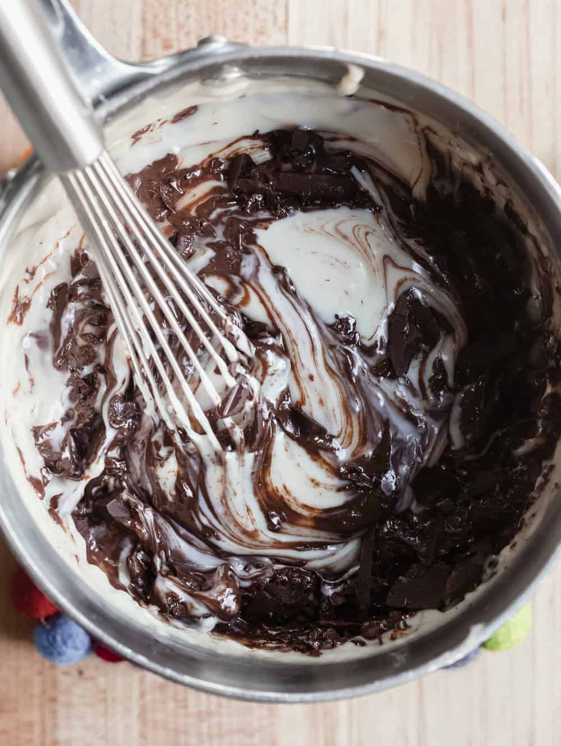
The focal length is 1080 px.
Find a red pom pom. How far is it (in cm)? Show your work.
Pixel: (29, 598)
Edge pixels: (12, 576), (46, 617)
Size in pixels = sqrt((46 - 12)**2 + (617 - 576)**2) = 53 px
Actual size ~ 1.9 cm
Depth = focal length * actual size / size in pixels = 1080 * 1.9 / 53 = 38.7 cm
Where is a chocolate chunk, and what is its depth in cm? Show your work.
Pixel: (418, 587)
Edge pixels: (386, 602), (447, 575)
Size in pixels = sqrt((447 - 386)**2 + (602 - 575)**2) = 67 px
Actual size ~ 2.3 cm
Depth = focal length * actual size / size in pixels = 1080 * 2.3 / 67 = 37.1 cm
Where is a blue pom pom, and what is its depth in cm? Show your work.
Pixel: (62, 641)
Edge pixels: (35, 631), (91, 650)
Size in pixels = sqrt((91 - 35)**2 + (650 - 631)**2) = 59 px
Actual size ~ 2.1 cm
Depth = focal length * actual size / size in pixels = 1080 * 2.1 / 59 = 38.4 cm
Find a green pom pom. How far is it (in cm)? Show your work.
Pixel: (511, 631)
Edge pixels: (486, 650), (531, 612)
Size in pixels = sqrt((531 - 486)**2 + (650 - 612)**2) = 59 px
Actual size ~ 2.1 cm
Depth = focal length * actual size / size in pixels = 1080 * 2.1 / 59 = 38.4 cm
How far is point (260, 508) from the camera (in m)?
0.406
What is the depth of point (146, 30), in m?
0.392
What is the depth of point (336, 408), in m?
0.408
